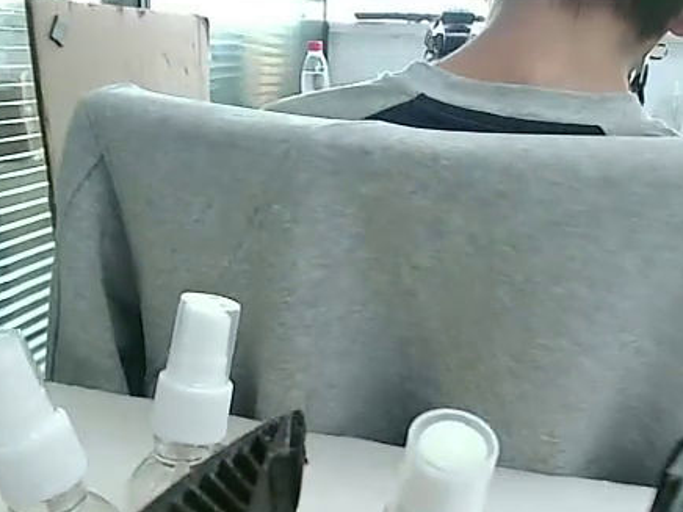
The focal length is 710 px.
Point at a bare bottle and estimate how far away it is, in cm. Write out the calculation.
Location: (191, 404)
Edge pixels: (155, 398), (228, 419)
Size in pixels = sqrt((228 - 155)^2 + (419 - 398)^2) = 76 px
Real size: about 2.2 cm
Depth = focal length * real size / size in pixels = 710 * 2.2 / 76 = 20.6 cm
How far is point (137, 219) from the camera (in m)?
0.442
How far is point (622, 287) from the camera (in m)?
0.365
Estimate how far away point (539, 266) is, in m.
0.366
